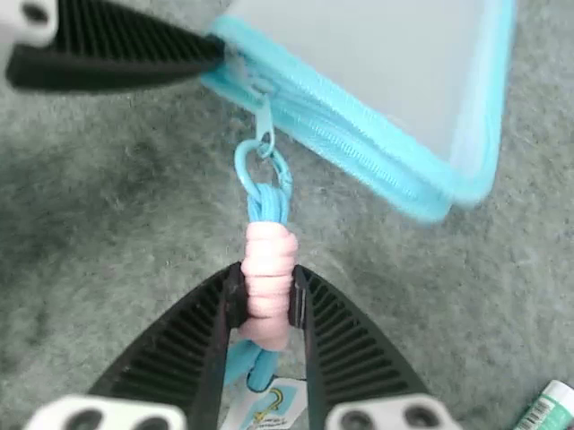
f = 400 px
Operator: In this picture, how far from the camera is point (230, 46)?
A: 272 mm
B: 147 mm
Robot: B
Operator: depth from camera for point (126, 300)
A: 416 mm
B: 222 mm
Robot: B
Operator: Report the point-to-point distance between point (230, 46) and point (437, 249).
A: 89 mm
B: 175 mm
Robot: B
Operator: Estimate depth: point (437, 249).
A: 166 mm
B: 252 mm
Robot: B
